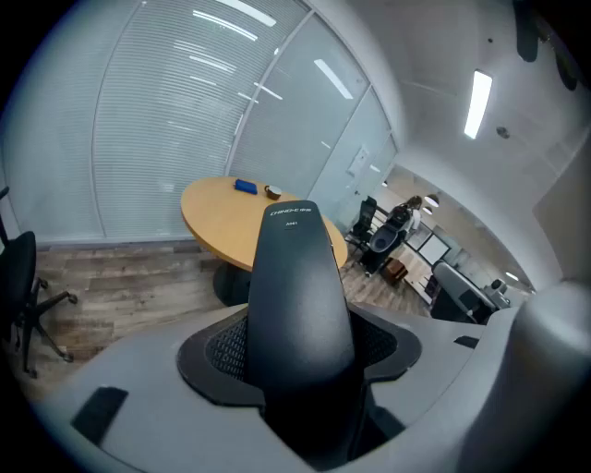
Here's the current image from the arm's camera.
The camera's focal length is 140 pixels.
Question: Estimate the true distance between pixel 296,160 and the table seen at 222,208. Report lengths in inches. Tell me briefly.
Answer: Straight-line distance, pixel 296,160 to the table seen at 222,208: 42.4 in.

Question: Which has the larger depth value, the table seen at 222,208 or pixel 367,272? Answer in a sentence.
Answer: Comparing the table seen at 222,208 with pixel 367,272, the object at greater depth is pixel 367,272.

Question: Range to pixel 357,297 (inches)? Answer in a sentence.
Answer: The estimated depth of pixel 357,297 from the camera is 63.8 in.

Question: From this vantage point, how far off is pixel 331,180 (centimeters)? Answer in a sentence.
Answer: Pixel 331,180 has a depth from the camera of 185.4 cm.

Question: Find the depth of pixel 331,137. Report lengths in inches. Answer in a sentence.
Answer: From the lens, pixel 331,137 is about 53.4 in away.

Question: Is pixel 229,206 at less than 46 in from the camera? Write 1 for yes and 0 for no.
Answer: 1

